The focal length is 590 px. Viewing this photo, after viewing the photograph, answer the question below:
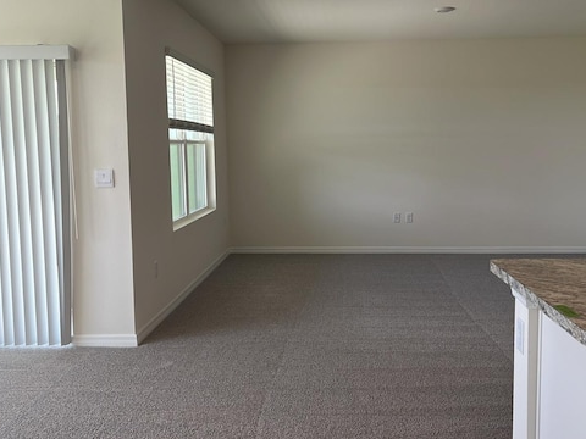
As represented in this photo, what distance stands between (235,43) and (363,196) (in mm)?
2273

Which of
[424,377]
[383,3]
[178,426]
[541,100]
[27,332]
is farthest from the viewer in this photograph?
[541,100]

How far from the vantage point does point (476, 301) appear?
4736 mm

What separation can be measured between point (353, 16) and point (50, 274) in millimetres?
3354

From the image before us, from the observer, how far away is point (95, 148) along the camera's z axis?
3707mm

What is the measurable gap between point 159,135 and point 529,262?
304 cm

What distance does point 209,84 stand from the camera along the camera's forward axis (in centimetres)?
609

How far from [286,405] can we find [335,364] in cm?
60

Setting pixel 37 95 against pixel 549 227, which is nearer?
pixel 37 95

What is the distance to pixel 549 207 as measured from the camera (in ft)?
22.0

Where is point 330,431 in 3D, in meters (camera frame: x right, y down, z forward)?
(0.17, 0.94, 2.63)

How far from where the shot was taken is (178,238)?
192 inches

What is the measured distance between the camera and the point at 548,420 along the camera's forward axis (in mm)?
1743

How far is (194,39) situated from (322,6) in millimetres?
1237

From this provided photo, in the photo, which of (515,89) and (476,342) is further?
(515,89)

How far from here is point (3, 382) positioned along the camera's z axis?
128 inches

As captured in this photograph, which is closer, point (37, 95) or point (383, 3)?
point (37, 95)

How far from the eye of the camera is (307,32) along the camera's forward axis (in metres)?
6.07

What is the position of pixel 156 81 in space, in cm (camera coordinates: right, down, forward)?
(-98, -100, 429)

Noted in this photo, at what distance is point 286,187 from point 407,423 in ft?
14.8

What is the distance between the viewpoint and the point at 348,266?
6.20 m

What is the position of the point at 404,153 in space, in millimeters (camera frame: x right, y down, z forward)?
(1289, -767, 6775)

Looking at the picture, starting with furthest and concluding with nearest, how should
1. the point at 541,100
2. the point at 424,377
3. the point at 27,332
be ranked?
the point at 541,100, the point at 27,332, the point at 424,377
